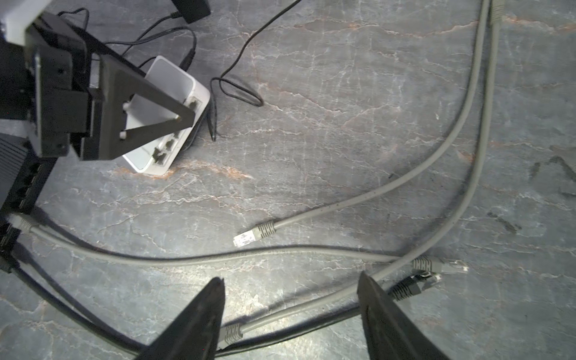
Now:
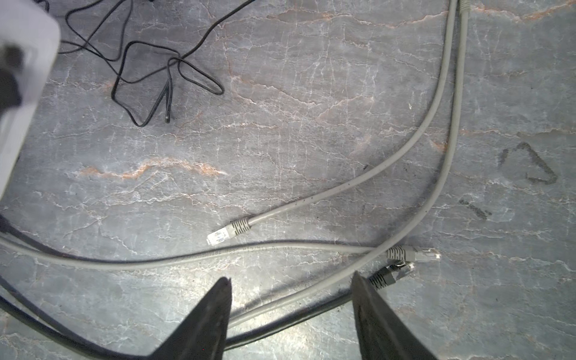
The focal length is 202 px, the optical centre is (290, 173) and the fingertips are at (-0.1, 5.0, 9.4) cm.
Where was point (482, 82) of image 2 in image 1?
[513, 94]
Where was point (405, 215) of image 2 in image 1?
[430, 226]
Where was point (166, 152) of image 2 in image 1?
[195, 155]
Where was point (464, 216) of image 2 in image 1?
[492, 229]
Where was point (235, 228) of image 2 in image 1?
[261, 231]
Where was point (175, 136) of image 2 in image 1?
[203, 139]
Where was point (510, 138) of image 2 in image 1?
[542, 152]
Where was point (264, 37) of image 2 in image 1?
[291, 46]
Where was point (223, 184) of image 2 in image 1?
[249, 187]
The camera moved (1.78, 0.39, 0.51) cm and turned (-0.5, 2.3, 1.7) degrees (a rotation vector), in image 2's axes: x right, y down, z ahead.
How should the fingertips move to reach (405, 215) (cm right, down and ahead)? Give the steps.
Same point in image 1: (430, 226)
Lens distortion: small, but non-square pixels can throw off triangulation
Estimated depth ≈ 19.1 cm
Right of the camera ≈ 10.8 cm
Down from the camera ≈ 3.8 cm
From the fingertips = (right, down, depth) - fingertips = (10.8, 3.8, 19.1) - (-0.1, 5.0, 9.4) = (10.9, -1.2, 9.7) cm
Is that point where the fingertips would close? no
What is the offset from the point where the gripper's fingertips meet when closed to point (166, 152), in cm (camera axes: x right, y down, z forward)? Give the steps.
Same point in image 1: (195, 155)
Lens distortion: small
Without the rotation = (195, 155) rotated by (0.5, -2.3, -1.7) degrees = (184, 156)
Shift in x = 184 - 166 = 18 px
Pixels from centre = 184 - 290 = -106 px
Depth = (focal length × move right - pixels from centre × move ahead) / shift = (202 × 1.78 - (-106) × 0.51) / 18 = (359.56 - (-54.06)) / 18 = 413.62 / 18 = 23.0 cm
Right of the camera ≈ -14.2 cm
Down from the camera ≈ -2.2 cm
From the fingertips = (right, down, depth) - fingertips = (-14.2, -2.2, 23.0) - (-0.1, 5.0, 9.4) = (-14.1, -7.2, 13.6) cm
Is that point where the fingertips would close? no
